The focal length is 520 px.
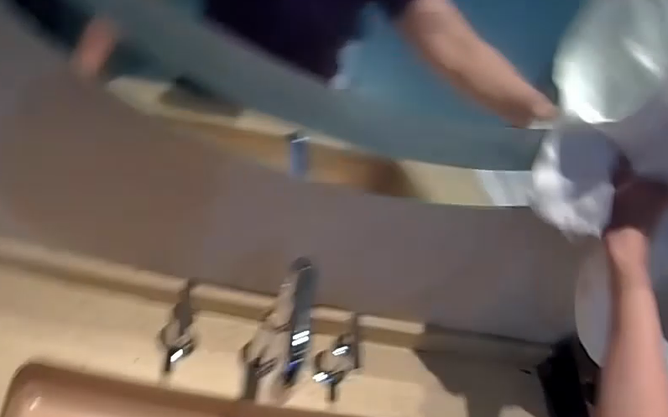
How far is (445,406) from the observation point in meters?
0.654

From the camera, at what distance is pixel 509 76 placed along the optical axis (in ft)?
2.086

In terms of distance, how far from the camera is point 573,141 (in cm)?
44.5

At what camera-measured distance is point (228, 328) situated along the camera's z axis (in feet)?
2.079

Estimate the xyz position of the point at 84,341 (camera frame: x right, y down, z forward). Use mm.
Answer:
(-293, 159, 545)

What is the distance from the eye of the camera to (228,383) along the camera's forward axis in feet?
1.921

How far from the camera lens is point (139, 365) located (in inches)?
21.82

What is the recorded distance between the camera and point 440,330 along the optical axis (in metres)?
0.705

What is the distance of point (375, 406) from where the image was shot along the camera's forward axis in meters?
0.629

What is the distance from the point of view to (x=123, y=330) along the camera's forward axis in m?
0.567

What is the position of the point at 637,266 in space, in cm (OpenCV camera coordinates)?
(26.9, 4.3, 39.3)
